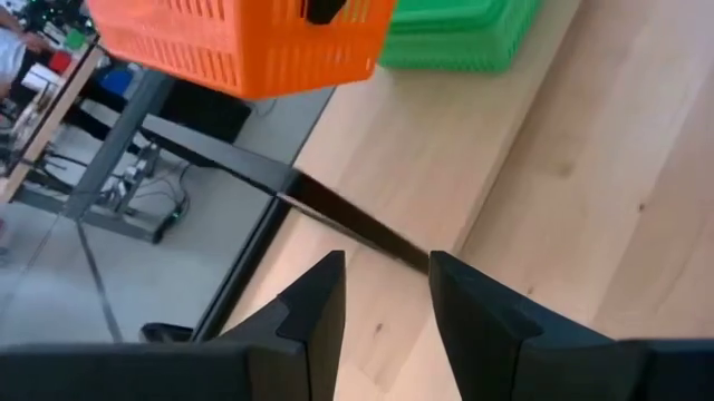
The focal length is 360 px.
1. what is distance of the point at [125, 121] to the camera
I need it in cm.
Its depth is about 225.3 cm.
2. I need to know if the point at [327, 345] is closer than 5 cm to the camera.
No.
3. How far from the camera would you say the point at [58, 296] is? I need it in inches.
Approximately 121.4 in.
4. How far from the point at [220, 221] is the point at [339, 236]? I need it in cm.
Roughly 200.7 cm.
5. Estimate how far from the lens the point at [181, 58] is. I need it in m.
The depth is 0.173 m.
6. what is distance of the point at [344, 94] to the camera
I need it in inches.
Depth: 14.5 in.
